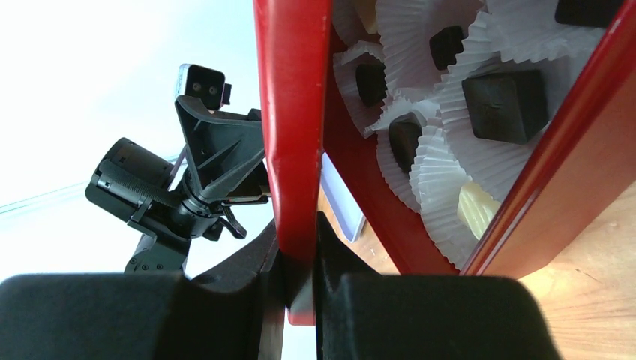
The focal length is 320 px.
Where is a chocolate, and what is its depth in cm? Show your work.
Pixel: (503, 105)
Edge pixels: (501, 72), (510, 143)
Span in the image = sqrt((510 - 501)**2 + (143 - 72)**2) = 72 px
Real span ~ 3.0 cm
Depth = focal length * real span / span in the image = 320 * 3.0 / 72 = 13.3 cm
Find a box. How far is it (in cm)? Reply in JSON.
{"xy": [556, 203], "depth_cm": 10.1}
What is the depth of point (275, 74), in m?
0.06
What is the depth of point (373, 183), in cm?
20.9
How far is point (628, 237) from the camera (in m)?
0.12
